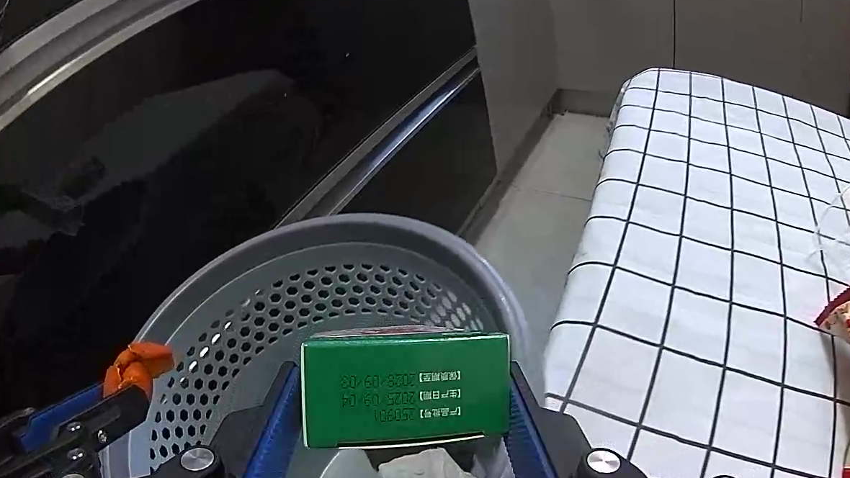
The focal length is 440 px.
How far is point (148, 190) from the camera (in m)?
0.329
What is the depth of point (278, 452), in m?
0.090
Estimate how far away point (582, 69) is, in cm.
109.0
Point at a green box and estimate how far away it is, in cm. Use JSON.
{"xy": [406, 384], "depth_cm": 10.2}
